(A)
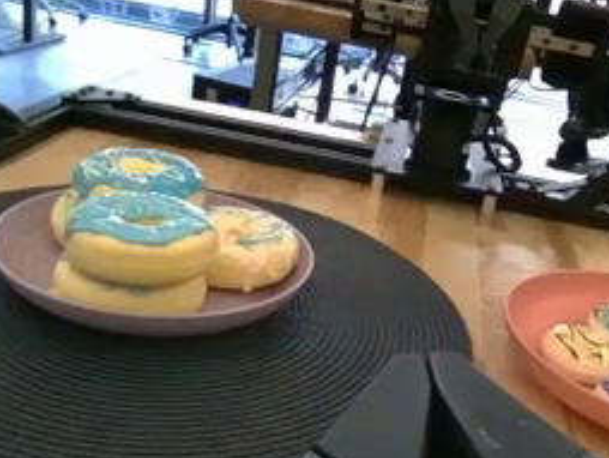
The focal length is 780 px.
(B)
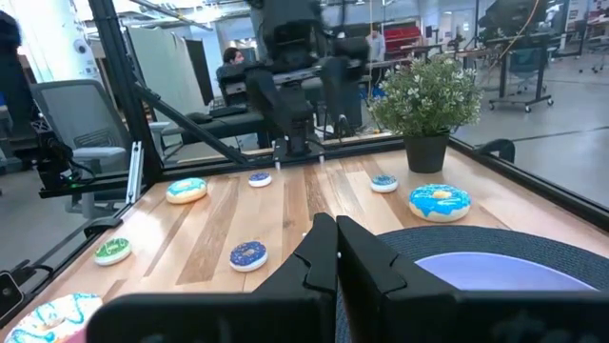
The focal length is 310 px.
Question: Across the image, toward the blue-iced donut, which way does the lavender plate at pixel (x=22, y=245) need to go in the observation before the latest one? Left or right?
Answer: right

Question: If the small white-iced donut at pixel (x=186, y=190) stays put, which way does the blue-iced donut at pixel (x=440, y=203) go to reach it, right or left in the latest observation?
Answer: left

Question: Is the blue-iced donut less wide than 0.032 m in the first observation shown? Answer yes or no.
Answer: no

